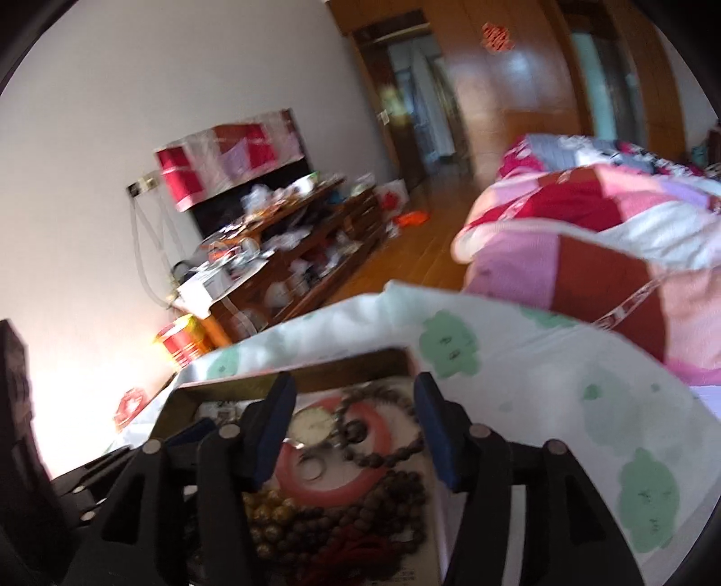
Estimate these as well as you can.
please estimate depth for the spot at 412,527 ~0.10m
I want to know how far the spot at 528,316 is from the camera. ~0.19m
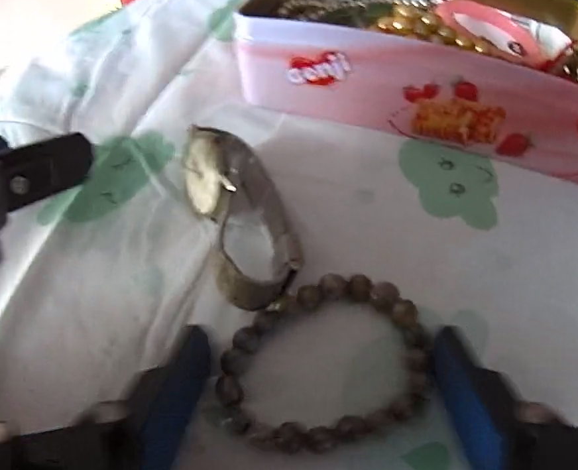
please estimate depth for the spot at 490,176 ~0.16m
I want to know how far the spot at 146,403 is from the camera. ~0.08m
